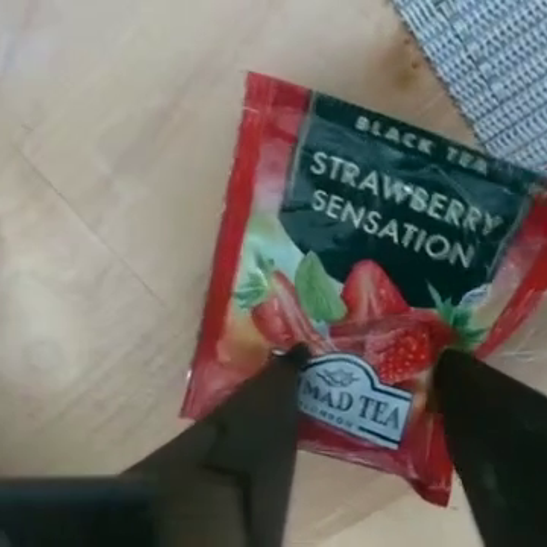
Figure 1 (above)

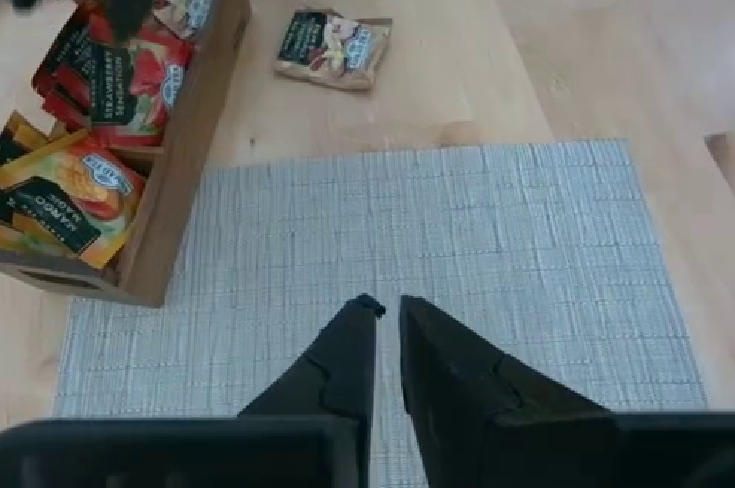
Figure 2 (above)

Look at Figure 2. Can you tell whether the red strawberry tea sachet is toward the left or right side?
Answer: left
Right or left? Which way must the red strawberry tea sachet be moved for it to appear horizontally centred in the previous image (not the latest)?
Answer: left
